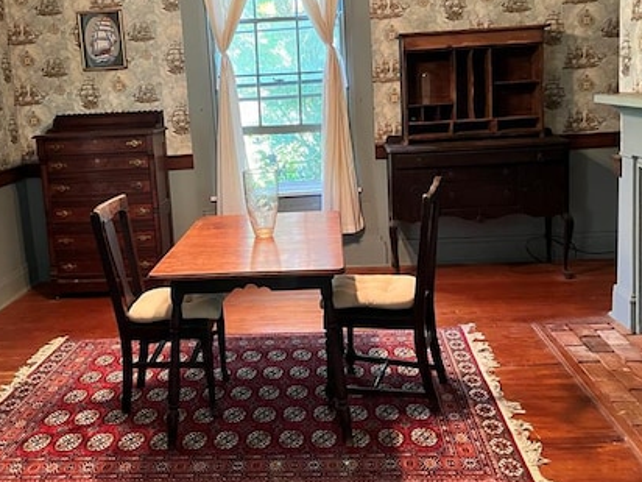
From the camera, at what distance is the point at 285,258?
2687 mm

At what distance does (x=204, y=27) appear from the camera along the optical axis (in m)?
4.85

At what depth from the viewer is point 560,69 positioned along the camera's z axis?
193 inches

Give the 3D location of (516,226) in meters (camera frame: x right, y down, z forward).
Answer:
(1.37, -0.10, 5.15)

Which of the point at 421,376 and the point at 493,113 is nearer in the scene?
the point at 421,376

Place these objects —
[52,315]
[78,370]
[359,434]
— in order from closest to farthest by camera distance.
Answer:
[359,434] < [78,370] < [52,315]

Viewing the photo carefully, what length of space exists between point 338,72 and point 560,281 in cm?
197

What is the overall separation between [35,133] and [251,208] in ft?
9.01

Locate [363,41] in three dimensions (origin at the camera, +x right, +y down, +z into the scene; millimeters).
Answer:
(292, -1363, 4835)

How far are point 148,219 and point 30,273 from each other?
44.2 inches

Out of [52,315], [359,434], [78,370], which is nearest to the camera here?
[359,434]

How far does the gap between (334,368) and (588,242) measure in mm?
3122

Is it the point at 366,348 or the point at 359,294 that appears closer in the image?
the point at 359,294

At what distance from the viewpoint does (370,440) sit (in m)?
2.77

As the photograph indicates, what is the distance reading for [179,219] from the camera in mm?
5151

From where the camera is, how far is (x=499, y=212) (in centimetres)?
469

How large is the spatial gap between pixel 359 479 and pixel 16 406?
62.7 inches

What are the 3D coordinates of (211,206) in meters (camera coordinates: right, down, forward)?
(-0.79, -0.25, 5.11)

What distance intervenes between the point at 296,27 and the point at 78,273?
224 centimetres

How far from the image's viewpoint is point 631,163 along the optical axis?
145 inches

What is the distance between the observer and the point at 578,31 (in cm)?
485

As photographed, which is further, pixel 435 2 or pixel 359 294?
pixel 435 2

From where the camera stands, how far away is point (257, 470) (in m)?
2.59
